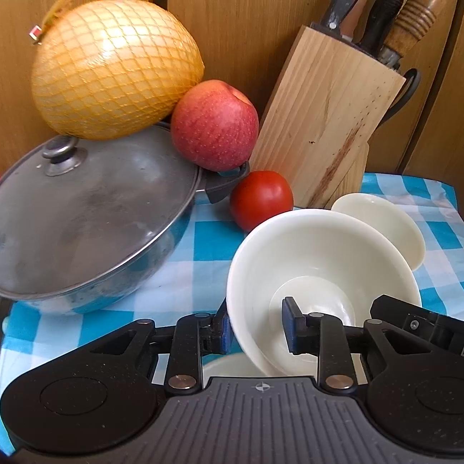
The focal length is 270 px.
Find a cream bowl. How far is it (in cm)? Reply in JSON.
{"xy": [320, 257], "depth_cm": 17.1}
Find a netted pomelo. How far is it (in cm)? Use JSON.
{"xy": [113, 68], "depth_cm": 14.2}
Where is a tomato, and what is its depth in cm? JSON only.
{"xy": [261, 198], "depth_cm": 26.5}
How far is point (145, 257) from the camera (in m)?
0.179
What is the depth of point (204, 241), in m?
0.285
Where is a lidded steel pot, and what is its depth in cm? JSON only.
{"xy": [81, 218], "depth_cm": 16.6}
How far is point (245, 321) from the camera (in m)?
0.117
